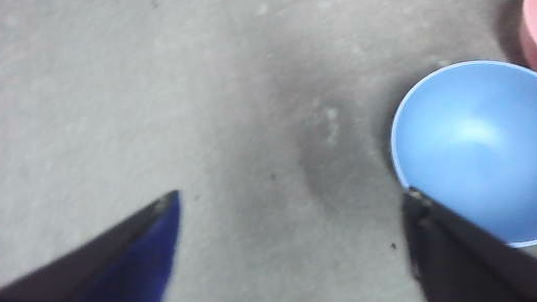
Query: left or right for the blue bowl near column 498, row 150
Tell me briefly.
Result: right
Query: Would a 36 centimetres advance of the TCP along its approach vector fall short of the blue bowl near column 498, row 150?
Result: Nope
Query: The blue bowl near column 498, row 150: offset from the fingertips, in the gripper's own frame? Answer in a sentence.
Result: It's 18.2 centimetres right, 10.8 centimetres down and 26.3 centimetres forward in the gripper's frame.
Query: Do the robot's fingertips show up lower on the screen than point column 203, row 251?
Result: Nope.
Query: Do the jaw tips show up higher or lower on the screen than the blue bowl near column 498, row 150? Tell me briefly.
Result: The jaw tips are lower in the photo.
